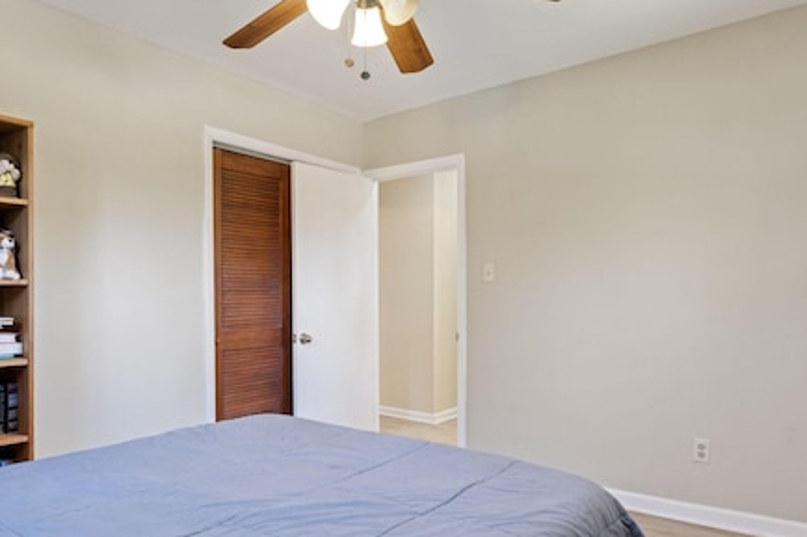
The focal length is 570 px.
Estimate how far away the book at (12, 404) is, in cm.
234.8
